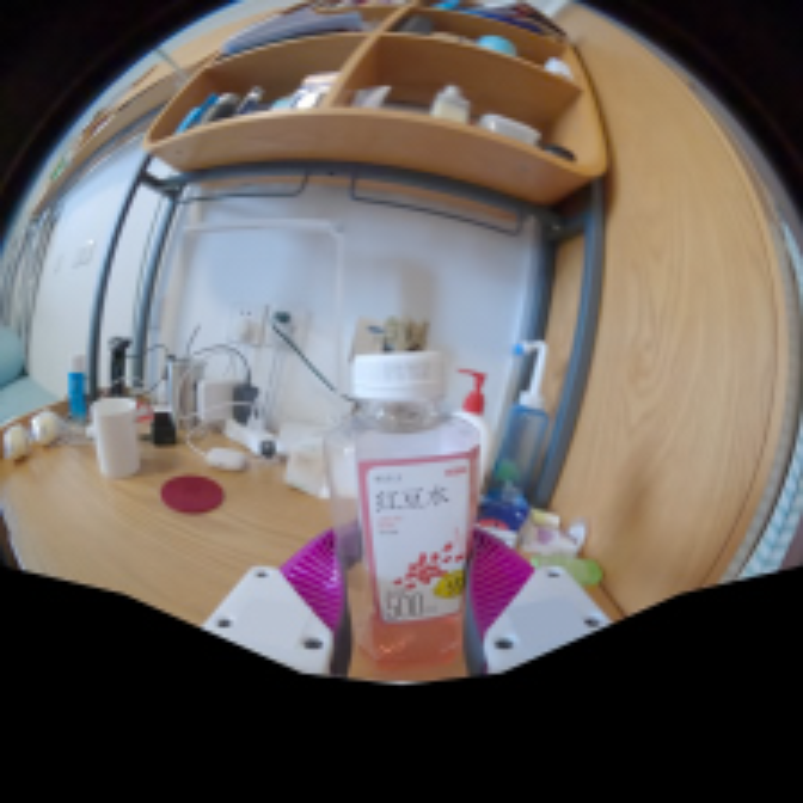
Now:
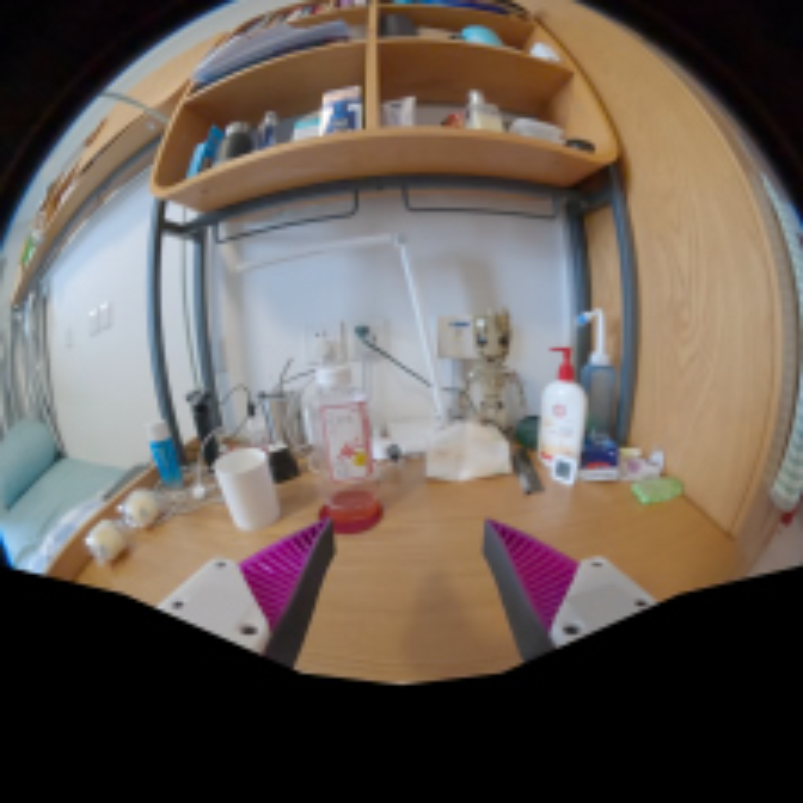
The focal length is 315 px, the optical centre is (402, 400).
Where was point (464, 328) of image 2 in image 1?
[380, 334]
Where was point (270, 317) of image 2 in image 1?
[207, 285]
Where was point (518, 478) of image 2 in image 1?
hidden
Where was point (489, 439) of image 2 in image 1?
hidden
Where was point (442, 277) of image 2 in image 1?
[380, 280]
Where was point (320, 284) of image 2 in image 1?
[259, 263]
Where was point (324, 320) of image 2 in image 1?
[252, 299]
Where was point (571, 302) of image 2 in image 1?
[521, 337]
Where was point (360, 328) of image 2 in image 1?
[281, 314]
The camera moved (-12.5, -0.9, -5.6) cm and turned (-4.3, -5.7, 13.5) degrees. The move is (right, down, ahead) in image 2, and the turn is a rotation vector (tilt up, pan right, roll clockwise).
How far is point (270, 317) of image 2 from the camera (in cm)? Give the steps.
Match in image 1: (207, 285)
Lens distortion: too large to triangulate
Depth by eye ≈ 61.6 cm
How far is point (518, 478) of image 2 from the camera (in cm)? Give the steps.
Match in image 1: hidden, so can't triangulate
Depth by eye ≈ 44.8 cm
